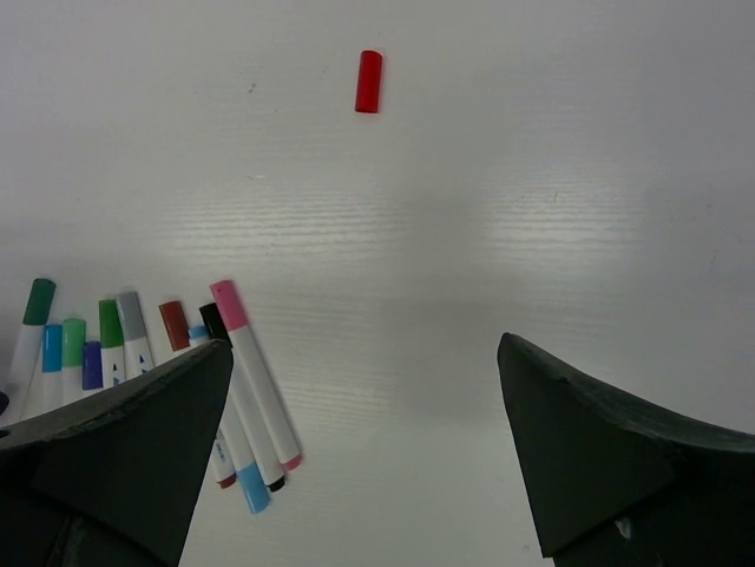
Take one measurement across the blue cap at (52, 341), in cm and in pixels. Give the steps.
Real size ≈ 3.1 cm
Edge pixels: (52, 325), (52, 371)
Size in pixels = 371 - 325 = 46 px
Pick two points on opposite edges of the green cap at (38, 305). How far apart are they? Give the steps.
Real size ≈ 3.2 cm
Edge pixels: (34, 325), (45, 279)
Size in pixels = sqrt((45 - 34)^2 + (325 - 279)^2) = 47 px
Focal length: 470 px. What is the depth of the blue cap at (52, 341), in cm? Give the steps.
Depth = focal length * real size / size in pixels = 470 * 3.1 / 46 = 31.7 cm
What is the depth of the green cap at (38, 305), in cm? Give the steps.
Depth = focal length * real size / size in pixels = 470 * 3.2 / 47 = 32.0 cm
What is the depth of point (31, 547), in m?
0.067
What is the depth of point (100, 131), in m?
0.286
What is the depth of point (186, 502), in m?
0.115
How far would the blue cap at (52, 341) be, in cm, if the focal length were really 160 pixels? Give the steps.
Depth = focal length * real size / size in pixels = 160 * 3.1 / 46 = 10.8 cm
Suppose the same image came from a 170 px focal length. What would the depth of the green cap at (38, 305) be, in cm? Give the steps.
Depth = focal length * real size / size in pixels = 170 * 3.2 / 47 = 11.6 cm
